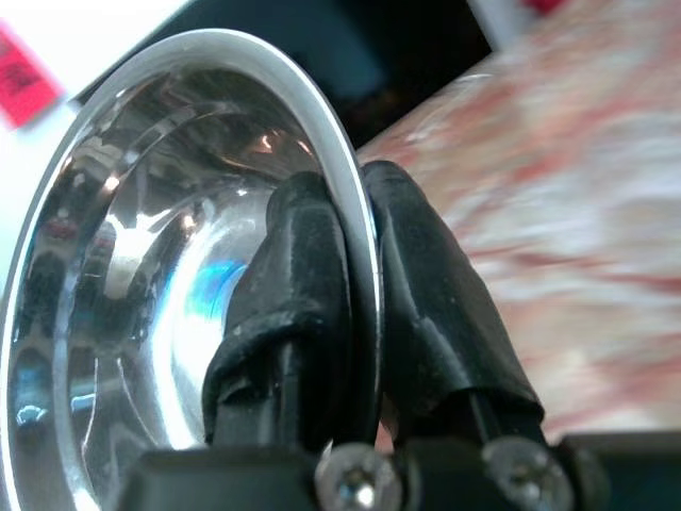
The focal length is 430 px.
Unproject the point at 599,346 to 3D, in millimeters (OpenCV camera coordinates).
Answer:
(136, 50, 225)

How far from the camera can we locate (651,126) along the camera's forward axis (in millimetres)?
356

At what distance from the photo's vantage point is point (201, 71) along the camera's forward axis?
0.107 metres

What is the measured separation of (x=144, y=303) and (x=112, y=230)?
0.093 feet

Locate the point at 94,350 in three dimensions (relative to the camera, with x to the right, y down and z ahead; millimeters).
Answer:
(-86, 35, 150)

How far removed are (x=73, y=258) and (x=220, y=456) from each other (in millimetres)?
128

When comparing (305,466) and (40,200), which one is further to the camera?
(40,200)

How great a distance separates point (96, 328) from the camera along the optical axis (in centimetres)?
15.1

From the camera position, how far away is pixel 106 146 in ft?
0.450

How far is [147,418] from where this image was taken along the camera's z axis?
0.139 meters

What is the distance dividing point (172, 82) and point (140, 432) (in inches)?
4.21

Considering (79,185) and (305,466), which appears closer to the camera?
(305,466)

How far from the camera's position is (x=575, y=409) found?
0.207 m

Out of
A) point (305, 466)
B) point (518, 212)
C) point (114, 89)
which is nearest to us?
point (305, 466)

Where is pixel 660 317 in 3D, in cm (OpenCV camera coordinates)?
(16.1, 3.4, 21.6)

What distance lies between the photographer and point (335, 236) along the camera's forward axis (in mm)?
64

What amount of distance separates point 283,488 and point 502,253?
32.2cm

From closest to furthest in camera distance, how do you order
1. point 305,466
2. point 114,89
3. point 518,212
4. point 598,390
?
point 305,466
point 114,89
point 598,390
point 518,212

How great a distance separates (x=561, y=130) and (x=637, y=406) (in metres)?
0.345

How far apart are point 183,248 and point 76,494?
0.266 feet

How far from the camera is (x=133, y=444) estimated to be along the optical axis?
0.135m

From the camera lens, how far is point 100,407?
14.3 centimetres
